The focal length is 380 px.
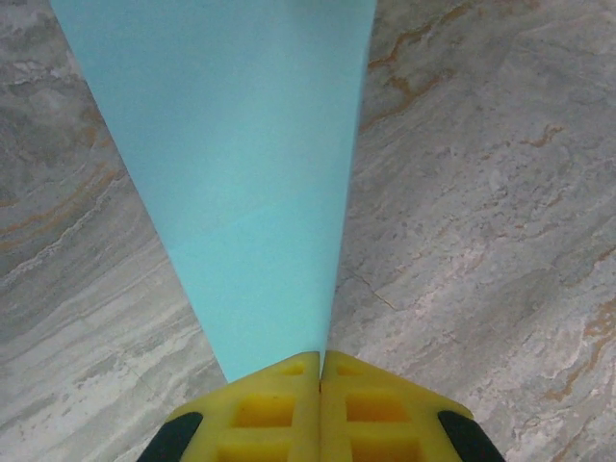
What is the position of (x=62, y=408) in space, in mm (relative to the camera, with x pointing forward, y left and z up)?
(111, 74, -52)

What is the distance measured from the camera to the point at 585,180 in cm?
13.1

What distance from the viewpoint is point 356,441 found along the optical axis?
0.06m

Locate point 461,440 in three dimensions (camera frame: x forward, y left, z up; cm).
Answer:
(5.6, -2.2, -3.1)

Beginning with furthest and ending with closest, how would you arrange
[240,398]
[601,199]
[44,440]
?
1. [601,199]
2. [44,440]
3. [240,398]

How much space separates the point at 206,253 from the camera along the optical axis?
114 millimetres

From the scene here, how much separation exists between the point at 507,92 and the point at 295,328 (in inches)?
4.12

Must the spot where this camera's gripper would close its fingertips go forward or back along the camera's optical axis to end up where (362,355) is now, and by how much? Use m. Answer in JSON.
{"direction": "forward", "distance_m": 0.029}

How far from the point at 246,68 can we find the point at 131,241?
0.06 metres

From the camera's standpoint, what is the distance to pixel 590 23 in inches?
5.07

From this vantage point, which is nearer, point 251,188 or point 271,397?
point 271,397

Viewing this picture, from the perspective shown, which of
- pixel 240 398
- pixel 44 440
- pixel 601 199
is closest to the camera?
pixel 240 398

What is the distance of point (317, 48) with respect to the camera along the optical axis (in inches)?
4.61

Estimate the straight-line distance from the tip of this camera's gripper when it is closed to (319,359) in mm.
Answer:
11

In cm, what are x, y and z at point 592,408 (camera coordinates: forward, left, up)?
(13.4, -10.0, -6.3)

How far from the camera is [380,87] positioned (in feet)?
0.39

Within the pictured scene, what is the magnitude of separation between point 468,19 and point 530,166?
0.174 ft

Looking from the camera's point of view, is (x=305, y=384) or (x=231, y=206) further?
(x=231, y=206)

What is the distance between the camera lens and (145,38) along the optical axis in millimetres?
109

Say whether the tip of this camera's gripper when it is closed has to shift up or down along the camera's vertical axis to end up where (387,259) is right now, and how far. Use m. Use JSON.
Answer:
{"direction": "up", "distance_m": 0.026}

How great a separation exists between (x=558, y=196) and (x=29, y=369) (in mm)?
177

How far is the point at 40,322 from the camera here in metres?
0.11

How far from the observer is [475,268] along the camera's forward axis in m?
0.13

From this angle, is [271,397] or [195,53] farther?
[195,53]

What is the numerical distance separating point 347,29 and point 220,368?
0.371 feet

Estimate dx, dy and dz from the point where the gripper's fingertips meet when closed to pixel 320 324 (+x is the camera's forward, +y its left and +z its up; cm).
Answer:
(2.6, -0.1, 0.6)
